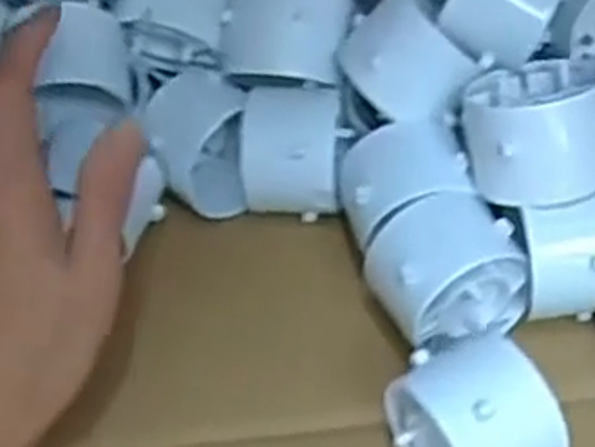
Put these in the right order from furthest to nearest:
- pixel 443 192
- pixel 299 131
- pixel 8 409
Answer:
pixel 299 131
pixel 443 192
pixel 8 409

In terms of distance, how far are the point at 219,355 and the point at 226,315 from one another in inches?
0.67

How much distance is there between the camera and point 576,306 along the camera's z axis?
371 millimetres

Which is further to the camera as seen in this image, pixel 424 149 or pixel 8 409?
pixel 424 149

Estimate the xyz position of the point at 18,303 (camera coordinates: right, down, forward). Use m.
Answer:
(-0.087, 0.025, 0.345)

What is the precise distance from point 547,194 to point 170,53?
16.7 cm

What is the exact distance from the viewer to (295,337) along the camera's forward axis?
438mm

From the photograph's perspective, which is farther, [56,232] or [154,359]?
[154,359]

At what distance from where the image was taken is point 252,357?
42.8 cm

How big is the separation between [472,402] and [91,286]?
12.5 centimetres

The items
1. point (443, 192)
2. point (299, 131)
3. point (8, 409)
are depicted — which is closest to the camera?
point (8, 409)

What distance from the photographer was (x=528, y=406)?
0.32m

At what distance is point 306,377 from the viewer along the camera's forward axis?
43.1cm

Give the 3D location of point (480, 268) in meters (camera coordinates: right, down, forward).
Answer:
(0.061, 0.015, 0.362)

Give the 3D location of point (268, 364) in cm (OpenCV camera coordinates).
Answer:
(-1.1, 5.5, 42.9)

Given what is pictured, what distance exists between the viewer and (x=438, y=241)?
1.199 feet

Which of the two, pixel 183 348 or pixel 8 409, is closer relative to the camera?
pixel 8 409

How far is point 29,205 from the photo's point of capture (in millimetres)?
351

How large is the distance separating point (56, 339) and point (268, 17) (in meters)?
0.16

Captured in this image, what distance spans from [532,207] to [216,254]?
13.4 cm

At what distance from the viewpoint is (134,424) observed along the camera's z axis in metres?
0.39

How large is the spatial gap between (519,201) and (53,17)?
166mm

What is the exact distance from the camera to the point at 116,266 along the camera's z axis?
1.158 feet
